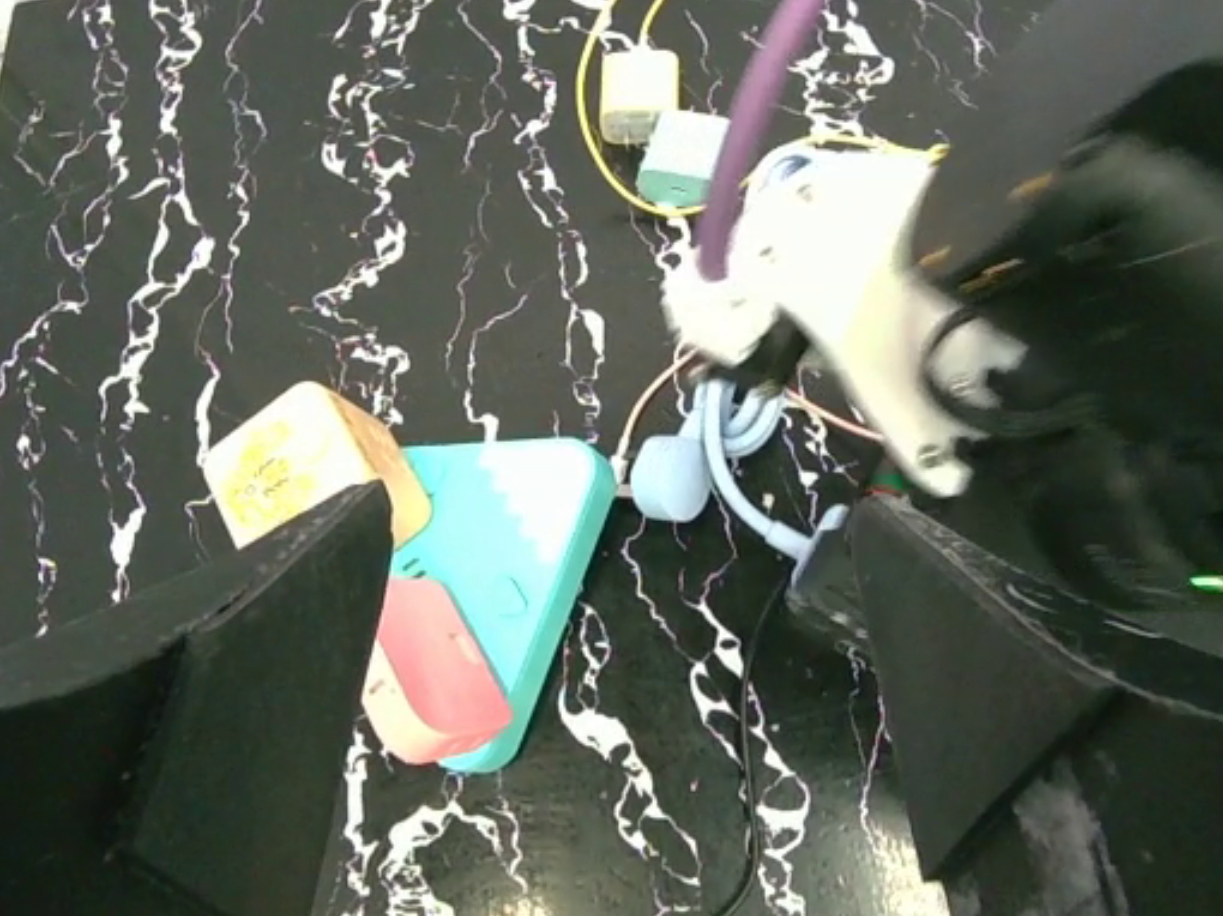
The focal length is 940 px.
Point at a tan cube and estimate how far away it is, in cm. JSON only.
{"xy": [310, 444], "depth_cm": 34.3}
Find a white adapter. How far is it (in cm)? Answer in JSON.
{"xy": [641, 77], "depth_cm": 49.9}
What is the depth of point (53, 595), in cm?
42.5
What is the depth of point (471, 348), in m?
0.466
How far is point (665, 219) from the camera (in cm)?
49.2
